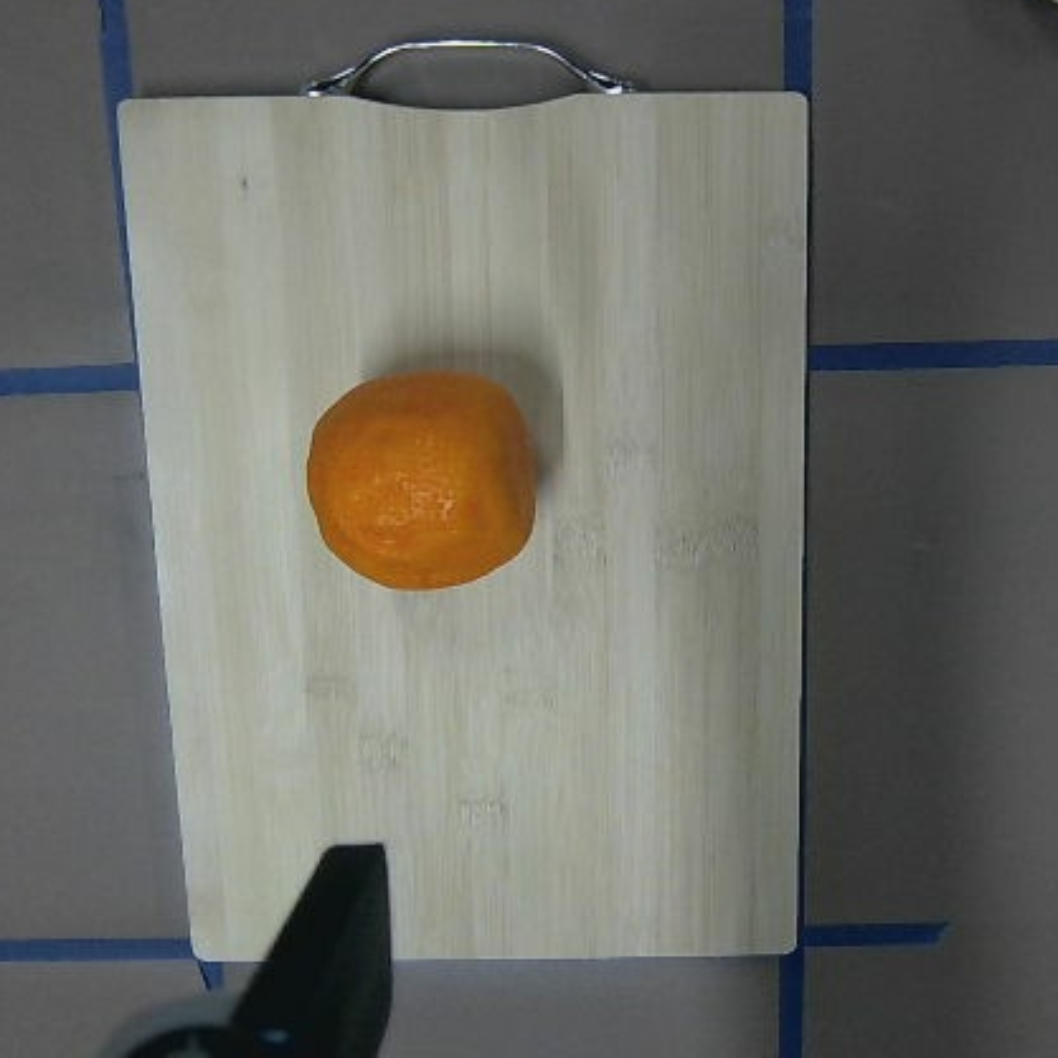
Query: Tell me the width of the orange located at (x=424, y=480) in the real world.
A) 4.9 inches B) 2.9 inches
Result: B
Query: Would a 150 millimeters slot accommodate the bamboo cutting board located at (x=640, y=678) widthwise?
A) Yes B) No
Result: B
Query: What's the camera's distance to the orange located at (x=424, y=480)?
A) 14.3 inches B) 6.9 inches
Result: A
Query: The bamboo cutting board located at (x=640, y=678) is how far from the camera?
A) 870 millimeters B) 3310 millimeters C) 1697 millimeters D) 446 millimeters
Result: D
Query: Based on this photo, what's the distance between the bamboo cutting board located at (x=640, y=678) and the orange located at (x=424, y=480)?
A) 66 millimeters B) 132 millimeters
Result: B
